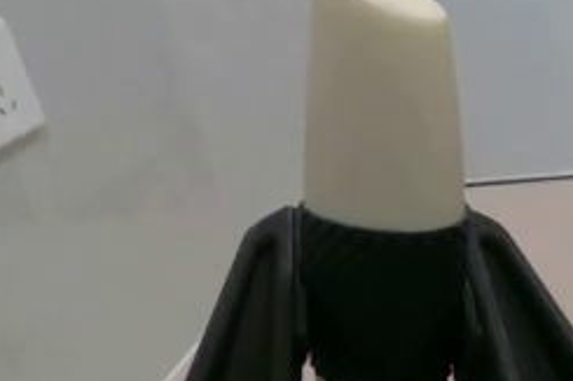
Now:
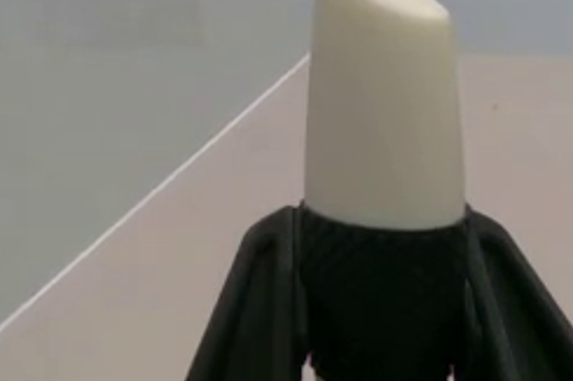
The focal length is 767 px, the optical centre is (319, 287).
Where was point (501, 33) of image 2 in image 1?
[494, 141]
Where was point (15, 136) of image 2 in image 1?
[53, 334]
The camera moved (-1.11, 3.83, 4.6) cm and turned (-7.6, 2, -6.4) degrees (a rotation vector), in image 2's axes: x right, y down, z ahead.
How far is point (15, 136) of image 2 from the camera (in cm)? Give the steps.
Same point in image 1: (53, 334)
Lens distortion: small
With the camera's turn undone = (53, 334) rotated by (7.6, -2, 6.4) degrees = (24, 200)
Shift in y = 200 - 136 = 64 px
Pixels from centre = 200 - 287 = -87 px
Depth = (focal length * move down - pixels from centre * move ahead) / shift = (767 * 3.83 - (-87) * 4.6) / 64 = (2937.61 - (-400.2)) / 64 = 3337.81 / 64 = 52.2 cm
